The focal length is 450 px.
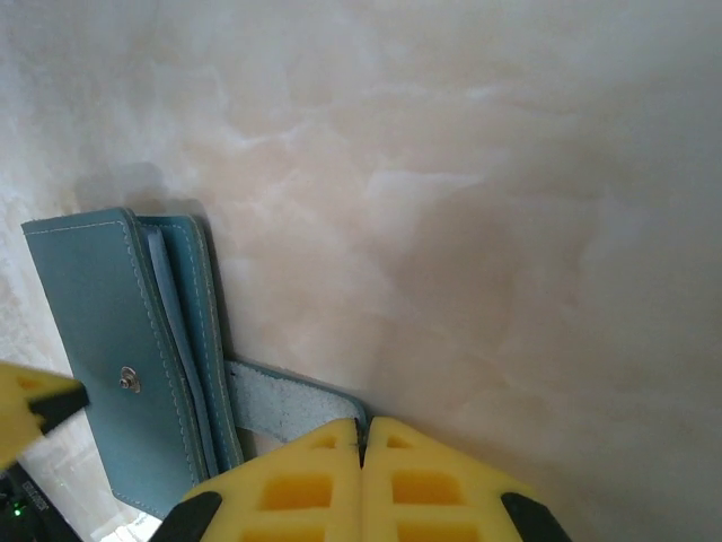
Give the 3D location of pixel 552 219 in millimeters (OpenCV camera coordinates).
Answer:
(27, -8, 63)

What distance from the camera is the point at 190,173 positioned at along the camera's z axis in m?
0.11

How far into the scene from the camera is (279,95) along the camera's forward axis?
0.09 meters

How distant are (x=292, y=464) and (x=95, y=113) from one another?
0.401 feet

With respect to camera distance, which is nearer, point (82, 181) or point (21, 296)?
point (82, 181)

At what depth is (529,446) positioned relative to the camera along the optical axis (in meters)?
0.08

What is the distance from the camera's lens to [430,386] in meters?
0.09

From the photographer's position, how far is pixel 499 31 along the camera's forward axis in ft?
0.20

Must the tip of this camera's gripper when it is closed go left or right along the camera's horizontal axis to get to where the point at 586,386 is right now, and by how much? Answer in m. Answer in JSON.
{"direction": "right", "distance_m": 0.034}

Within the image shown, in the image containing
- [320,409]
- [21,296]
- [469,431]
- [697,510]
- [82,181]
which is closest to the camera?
[697,510]

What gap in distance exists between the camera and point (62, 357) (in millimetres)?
228

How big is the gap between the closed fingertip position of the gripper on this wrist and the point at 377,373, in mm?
15

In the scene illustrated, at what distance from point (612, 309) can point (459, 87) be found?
0.04m

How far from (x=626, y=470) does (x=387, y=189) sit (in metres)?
0.06

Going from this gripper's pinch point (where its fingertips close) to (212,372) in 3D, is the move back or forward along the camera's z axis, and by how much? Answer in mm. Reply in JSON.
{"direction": "forward", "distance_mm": 26}

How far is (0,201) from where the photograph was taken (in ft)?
0.69

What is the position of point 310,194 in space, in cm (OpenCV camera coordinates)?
(-1.0, -1.6, 9.0)

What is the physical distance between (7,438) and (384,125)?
13.7 centimetres

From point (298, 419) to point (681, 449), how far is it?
0.262ft

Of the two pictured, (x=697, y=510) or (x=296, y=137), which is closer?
(x=697, y=510)

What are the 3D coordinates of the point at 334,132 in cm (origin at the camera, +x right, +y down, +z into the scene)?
(-0.5, -2.6, 8.2)

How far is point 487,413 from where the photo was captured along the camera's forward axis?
8.0 centimetres

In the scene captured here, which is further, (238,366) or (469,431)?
(238,366)

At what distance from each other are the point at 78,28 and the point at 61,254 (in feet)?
0.21

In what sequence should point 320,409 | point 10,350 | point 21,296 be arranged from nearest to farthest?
point 320,409, point 21,296, point 10,350

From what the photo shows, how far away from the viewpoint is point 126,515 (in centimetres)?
24.4

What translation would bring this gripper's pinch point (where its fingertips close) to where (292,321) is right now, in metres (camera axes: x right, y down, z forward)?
(-0.017, -0.025, 0.012)
